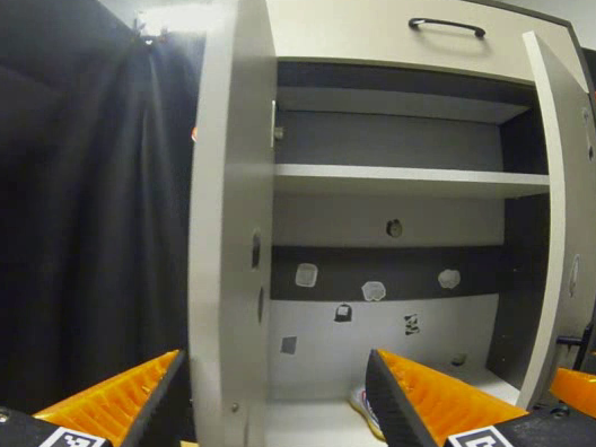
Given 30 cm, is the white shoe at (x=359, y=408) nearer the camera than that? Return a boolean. false
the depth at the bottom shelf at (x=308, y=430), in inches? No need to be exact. about 20 in
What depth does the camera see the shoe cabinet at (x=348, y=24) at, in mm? about 419 mm
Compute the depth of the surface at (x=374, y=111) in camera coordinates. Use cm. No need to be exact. about 66 cm
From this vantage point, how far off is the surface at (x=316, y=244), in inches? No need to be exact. about 27 in
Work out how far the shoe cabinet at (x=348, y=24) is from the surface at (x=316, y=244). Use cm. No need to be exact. about 44 cm
